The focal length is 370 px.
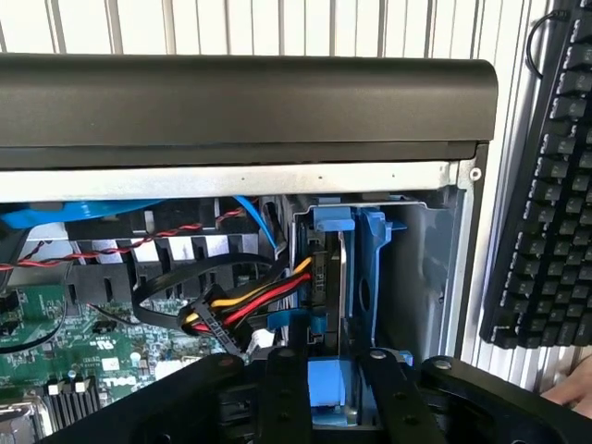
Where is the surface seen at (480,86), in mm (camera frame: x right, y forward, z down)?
(68, 132, -51)

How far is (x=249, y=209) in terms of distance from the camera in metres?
0.192

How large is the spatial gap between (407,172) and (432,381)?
74mm

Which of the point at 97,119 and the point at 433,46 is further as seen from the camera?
the point at 433,46

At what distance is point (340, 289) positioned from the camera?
16.8 cm

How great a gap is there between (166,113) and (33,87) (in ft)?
0.137

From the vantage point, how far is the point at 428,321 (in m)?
0.185

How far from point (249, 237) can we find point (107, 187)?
0.093 m

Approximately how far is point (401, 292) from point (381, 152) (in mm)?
107

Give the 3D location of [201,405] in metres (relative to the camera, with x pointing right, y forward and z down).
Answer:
(-0.023, 0.088, 0.044)

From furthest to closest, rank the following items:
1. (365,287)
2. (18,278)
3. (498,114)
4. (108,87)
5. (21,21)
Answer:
1. (498,114)
2. (18,278)
3. (21,21)
4. (365,287)
5. (108,87)

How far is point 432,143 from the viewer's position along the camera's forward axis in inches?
5.32

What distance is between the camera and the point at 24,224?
145 mm

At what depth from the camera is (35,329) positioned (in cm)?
29.1

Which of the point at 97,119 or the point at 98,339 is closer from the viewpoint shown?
the point at 97,119

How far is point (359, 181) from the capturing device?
0.136 metres

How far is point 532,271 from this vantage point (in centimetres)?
31.4

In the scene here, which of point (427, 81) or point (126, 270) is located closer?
point (427, 81)

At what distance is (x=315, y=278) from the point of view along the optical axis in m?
0.158

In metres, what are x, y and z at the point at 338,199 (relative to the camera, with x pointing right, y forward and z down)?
(0.018, 0.159, -0.012)

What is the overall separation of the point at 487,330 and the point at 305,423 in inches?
13.24

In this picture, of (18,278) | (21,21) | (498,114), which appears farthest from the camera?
(498,114)

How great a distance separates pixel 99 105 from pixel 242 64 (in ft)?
0.161
